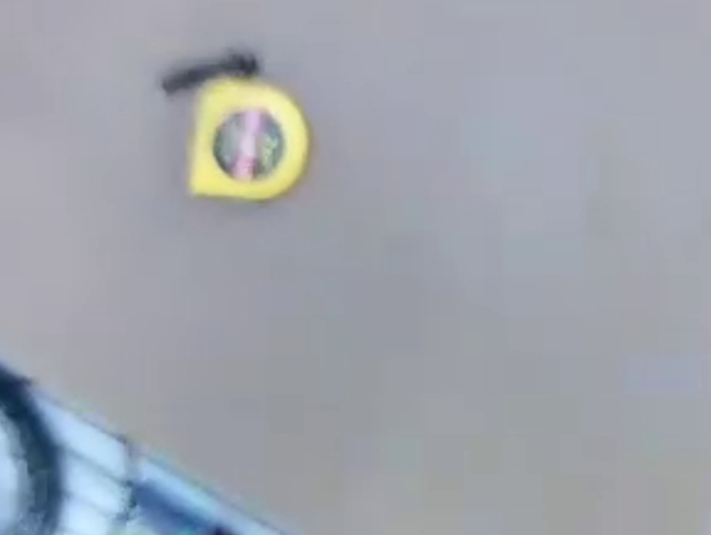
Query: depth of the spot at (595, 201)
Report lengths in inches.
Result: Somewhere near 18.8 inches.
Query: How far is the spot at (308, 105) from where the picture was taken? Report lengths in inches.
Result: The depth is 19.5 inches.
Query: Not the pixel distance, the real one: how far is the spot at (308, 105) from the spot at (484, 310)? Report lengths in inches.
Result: Roughly 5.9 inches.
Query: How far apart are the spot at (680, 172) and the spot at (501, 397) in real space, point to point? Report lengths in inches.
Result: 6.3 inches
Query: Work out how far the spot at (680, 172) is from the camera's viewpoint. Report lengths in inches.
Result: Its depth is about 18.5 inches.
